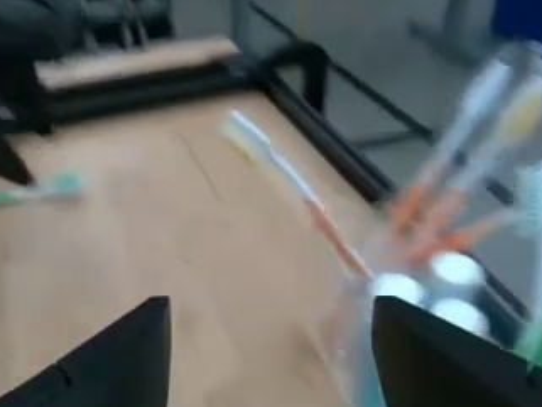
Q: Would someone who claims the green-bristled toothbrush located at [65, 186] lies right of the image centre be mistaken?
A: Yes.
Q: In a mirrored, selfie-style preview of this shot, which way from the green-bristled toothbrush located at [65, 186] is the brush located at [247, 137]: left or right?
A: Left.
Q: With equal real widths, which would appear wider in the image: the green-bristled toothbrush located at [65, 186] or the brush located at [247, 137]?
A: The brush.
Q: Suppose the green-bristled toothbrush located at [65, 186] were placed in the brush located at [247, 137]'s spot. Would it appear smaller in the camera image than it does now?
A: No.
